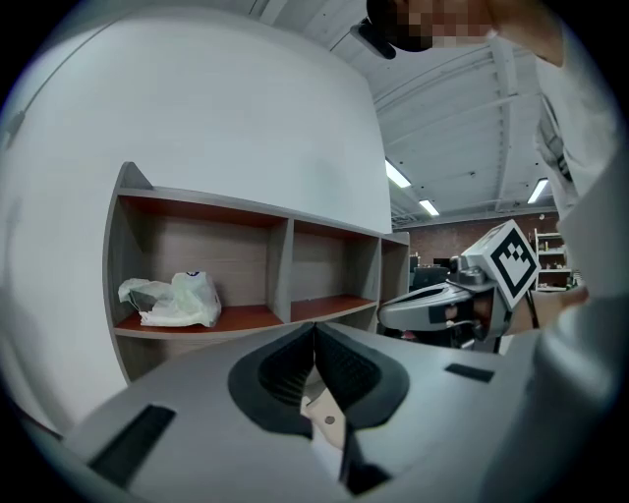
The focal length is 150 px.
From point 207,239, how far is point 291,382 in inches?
13.66

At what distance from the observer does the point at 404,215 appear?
14.129ft

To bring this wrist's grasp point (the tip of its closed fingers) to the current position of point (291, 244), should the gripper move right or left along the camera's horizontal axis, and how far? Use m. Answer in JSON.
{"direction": "left", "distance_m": 0.053}

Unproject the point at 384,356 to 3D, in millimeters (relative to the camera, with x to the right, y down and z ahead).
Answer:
(34, 51, 58)

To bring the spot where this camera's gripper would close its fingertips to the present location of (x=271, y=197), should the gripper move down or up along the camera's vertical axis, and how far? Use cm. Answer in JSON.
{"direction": "up", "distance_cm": 20.6}

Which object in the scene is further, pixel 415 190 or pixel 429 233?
pixel 429 233

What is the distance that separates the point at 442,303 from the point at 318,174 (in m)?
0.52

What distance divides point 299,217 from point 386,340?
272 mm

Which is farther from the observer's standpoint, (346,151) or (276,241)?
(346,151)

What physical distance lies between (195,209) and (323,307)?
378 mm

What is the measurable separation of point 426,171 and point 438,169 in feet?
0.82

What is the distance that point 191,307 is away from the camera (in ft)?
0.60

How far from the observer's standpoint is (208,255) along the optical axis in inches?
12.00

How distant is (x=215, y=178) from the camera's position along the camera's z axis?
32.0cm

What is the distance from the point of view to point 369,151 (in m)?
0.70

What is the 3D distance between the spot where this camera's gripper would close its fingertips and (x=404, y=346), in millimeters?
62

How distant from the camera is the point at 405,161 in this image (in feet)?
6.98

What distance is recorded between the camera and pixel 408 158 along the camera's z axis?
203.1 cm

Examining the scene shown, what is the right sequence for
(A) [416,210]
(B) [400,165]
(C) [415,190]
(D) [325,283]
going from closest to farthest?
(D) [325,283]
(B) [400,165]
(C) [415,190]
(A) [416,210]

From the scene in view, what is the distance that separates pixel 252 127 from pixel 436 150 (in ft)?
9.06

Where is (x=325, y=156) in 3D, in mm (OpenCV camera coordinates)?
(44, -370, 524)

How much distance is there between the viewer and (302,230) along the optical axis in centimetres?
40.8

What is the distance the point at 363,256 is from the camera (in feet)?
1.65

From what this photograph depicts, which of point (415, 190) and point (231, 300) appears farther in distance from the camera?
point (415, 190)

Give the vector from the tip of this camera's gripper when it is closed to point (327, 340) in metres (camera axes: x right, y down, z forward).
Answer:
(0.001, 0.005, -0.022)

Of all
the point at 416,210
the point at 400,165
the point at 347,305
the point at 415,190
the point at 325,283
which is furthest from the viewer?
the point at 416,210

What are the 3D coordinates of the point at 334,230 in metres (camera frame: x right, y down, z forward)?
(0.055, -0.056, 0.400)
